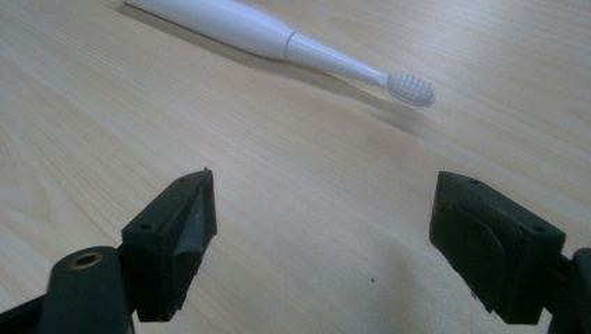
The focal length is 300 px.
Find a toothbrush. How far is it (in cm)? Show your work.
Location: (229, 21)
Endpoints: (276, 57), (289, 25)
Apparent size = sqrt((289 - 276)**2 + (57 - 25)**2) = 35 px
Actual size ~ 1.9 cm
Distance = focal length * actual size / apparent size = 300 * 1.9 / 35 = 16.3 cm
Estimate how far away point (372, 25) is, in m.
0.204
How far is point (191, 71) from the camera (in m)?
0.186
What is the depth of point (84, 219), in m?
0.139
